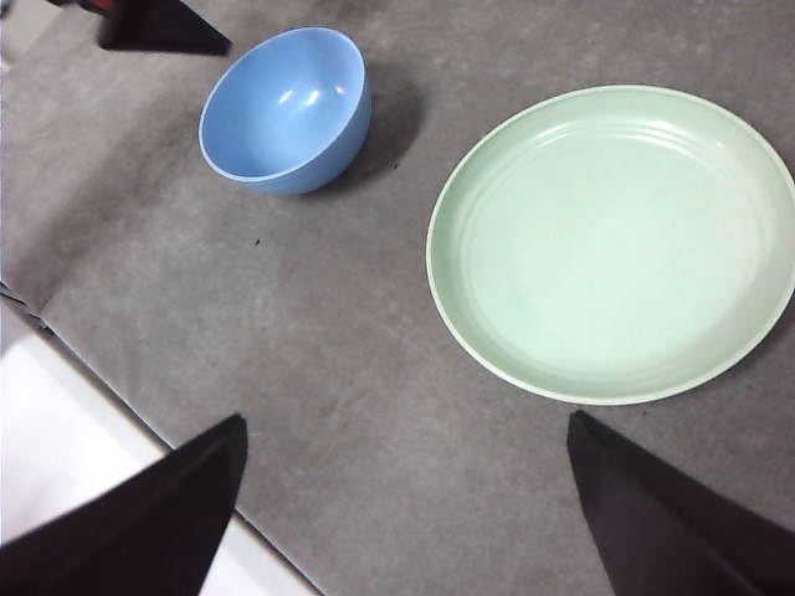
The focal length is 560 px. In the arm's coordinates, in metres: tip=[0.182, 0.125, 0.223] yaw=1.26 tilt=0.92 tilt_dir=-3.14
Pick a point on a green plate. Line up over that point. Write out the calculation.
Green plate: at (611, 236)
Spot straight below the gripper: (552, 526)
Offset right in the picture ≈ 0.055 m
Offset up in the picture ≈ 0.159 m
Picture right, in the arm's axes = (cos(yaw), sin(yaw)) = (cos(1.26), sin(1.26)) = (0.306, 0.952)
Picture up, in the arm's axes = (-sin(yaw), cos(yaw)) = (-0.952, 0.306)
Move = offset right × picture right + offset up × picture up = 0.055 × (0.306, 0.952) + 0.159 × (-0.952, 0.306) = (-0.135, 0.101) m
Target = tip + move = (0.182, 0.125) + (-0.135, 0.101) = (0.047, 0.226) m
Length of the move = √((-0.135)² + 0.101²) = 0.169 m
Lined up already (within 0.02 m)? 0.169 ≥ 0.02, so no
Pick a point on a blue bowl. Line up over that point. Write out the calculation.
Blue bowl: at (286, 117)
Spot straight below the gripper: (552, 526)
Offset right in the picture ≈ -0.180 m
Offset up in the picture ≈ 0.322 m
Picture right, in the arm's axes = (cos(yaw), sin(yaw)) = (cos(1.26), sin(1.26)) = (0.306, 0.952)
Picture up, in the arm's axes = (-sin(yaw), cos(yaw)) = (-0.952, 0.306)
Move = offset right × picture right + offset up × picture up = -0.180 × (0.306, 0.952) + 0.322 × (-0.952, 0.306) = (-0.362, -0.073) m
Target = tip + move = (0.182, 0.125) + (-0.362, -0.073) = (-0.180, 0.052) m
Length of the move = √((-0.362)² + (-0.073)²) = 0.369 m
Lined up already (within 0.02 m)? 0.369 ≥ 0.02, so no
